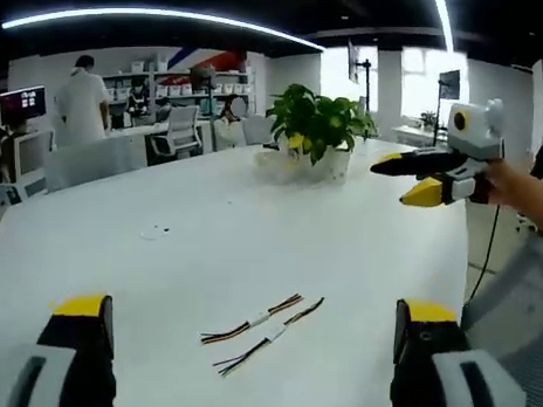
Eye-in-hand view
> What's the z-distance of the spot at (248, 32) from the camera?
Somewhere near 514.3 cm.
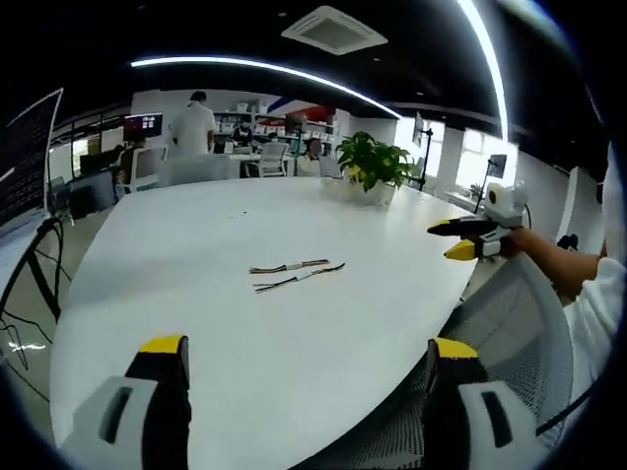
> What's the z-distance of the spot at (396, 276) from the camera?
Somewhere near 40.4 cm.
